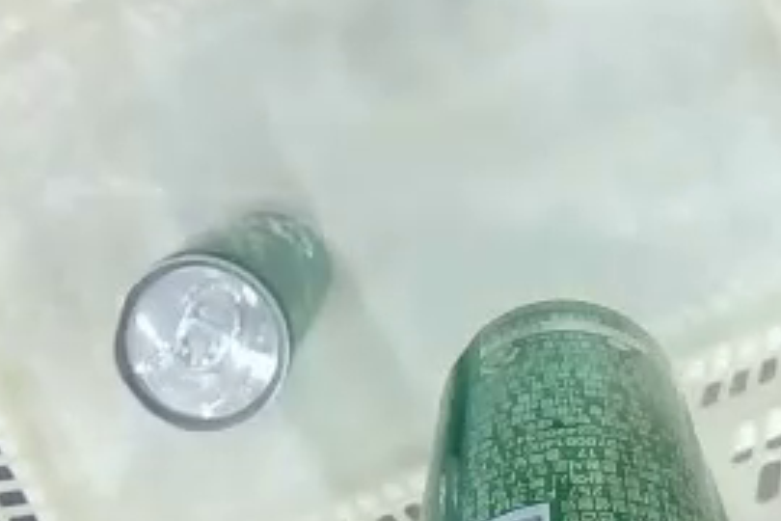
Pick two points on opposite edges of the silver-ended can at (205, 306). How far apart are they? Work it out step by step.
True span ~ 4.7 cm
Opposite edges: (145, 276), (293, 350)
Span in the image = sqrt((293 - 145)**2 + (350 - 276)**2) = 165 px
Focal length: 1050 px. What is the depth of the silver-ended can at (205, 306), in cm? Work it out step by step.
Depth = focal length * true span / span in the image = 1050 * 4.7 / 165 = 29.9 cm
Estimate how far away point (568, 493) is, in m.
0.135
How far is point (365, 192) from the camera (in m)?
0.411
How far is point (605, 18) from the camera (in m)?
0.397
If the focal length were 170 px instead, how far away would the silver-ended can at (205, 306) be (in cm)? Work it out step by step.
Depth = focal length * true span / span in the image = 170 * 4.7 / 165 = 4.8 cm
